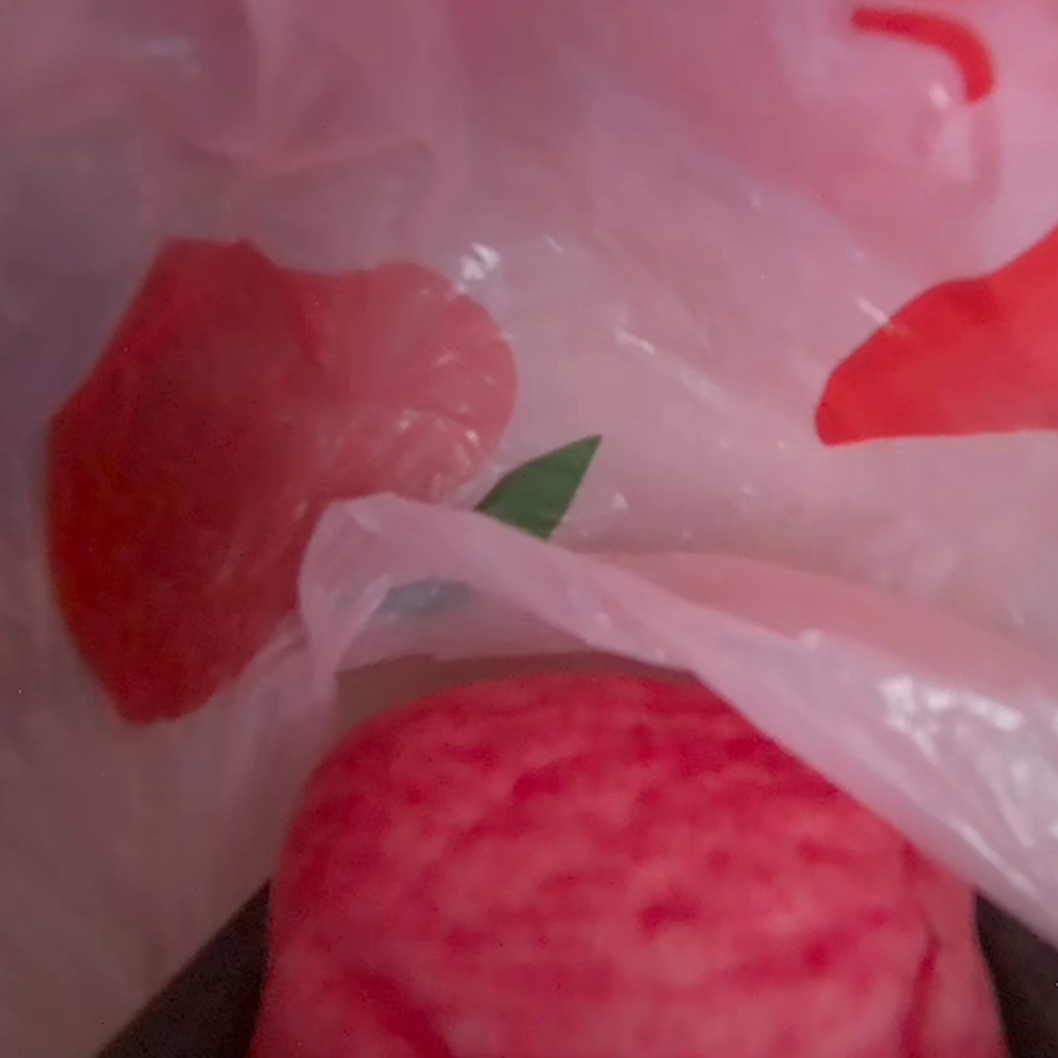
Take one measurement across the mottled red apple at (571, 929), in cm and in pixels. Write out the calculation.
Actual size ≈ 5.9 cm
Edges: (271, 929), (973, 929)
Apparent size = 973 − 271 = 702 px
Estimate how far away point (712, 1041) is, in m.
0.061
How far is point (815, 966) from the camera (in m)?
0.064
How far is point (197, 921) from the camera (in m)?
0.118
